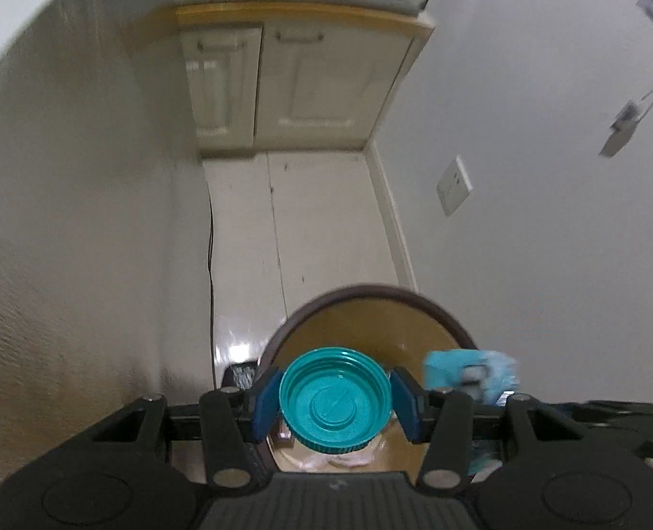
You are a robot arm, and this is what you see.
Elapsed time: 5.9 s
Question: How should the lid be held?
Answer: Grip it by opposite sides of its rim, firmly enough that it doesn't slip but without squashing it.

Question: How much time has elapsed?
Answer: 5.9 s

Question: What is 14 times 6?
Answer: 84

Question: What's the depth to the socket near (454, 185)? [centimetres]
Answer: 67.0 centimetres.

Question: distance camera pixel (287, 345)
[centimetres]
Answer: 32.4 centimetres.

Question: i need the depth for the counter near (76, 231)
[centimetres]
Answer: 20.7 centimetres.

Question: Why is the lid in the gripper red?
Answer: The lid in the gripper is actually teal, not red.

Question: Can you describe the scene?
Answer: A black gripper holds a round plastic piece above an open bin in a narrow corner of what looks like a kitchen. Light-coloured cabinets stand at the far end, with a plain wall on one side and a shiny metallic surface on the other. The floor is pale and tiled.

